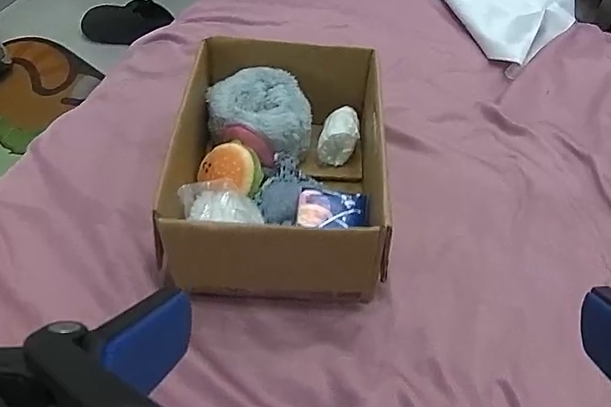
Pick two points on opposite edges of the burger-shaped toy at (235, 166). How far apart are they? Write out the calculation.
Real span ≈ 5.1 cm
Opposite edges: (203, 158), (262, 174)
Span in pixels = √((262 − 203)² + (174 − 158)²) = 61 px
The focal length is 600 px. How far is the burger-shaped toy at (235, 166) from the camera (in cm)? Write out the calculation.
Depth = focal length × real span / span in pixels = 600 × 5.1 / 61 = 50.2 cm
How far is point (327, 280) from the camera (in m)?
0.414
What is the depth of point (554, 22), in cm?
75.2
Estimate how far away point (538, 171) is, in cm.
57.8
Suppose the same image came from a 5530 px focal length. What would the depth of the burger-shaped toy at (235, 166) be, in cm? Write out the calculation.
Depth = focal length × real span / span in pixels = 5530 × 5.1 / 61 = 462.3 cm
